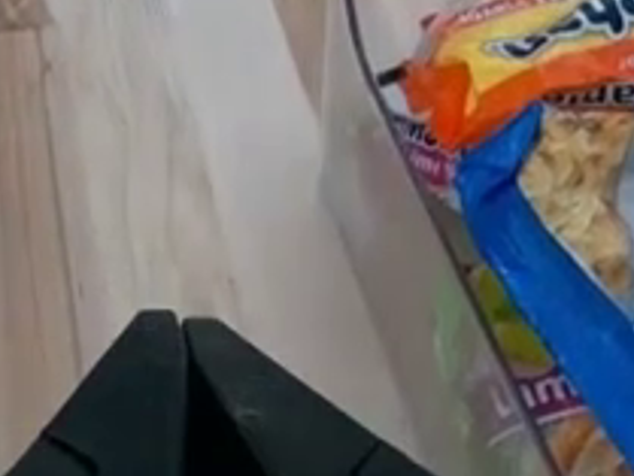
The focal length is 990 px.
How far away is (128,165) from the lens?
0.354 meters

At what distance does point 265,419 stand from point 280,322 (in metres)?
0.245

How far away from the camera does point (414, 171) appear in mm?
253

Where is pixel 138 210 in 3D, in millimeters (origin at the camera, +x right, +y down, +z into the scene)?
(-63, -9, 343)

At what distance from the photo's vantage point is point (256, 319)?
0.324 meters

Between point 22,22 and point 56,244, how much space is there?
0.115 metres

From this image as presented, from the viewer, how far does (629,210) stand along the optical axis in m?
0.217

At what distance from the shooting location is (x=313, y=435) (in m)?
0.078

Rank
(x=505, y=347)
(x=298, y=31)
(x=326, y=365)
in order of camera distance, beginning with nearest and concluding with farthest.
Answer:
(x=505, y=347) → (x=326, y=365) → (x=298, y=31)

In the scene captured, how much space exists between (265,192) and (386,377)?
0.259 feet

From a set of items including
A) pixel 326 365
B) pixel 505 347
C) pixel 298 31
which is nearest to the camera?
pixel 505 347

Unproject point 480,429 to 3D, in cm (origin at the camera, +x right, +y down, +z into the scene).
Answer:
(4.2, 5.2, 28.9)

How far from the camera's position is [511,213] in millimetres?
221

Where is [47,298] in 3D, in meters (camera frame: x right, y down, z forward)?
(-0.089, 0.020, 0.317)

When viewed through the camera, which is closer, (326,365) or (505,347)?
(505,347)

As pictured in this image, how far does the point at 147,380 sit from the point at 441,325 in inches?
9.46

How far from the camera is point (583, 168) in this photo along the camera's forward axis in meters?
0.220

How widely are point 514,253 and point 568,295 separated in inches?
0.55

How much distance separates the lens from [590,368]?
209 mm

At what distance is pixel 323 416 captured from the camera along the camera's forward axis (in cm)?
8.1

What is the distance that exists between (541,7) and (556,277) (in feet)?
0.304

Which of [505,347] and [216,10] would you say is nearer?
[505,347]
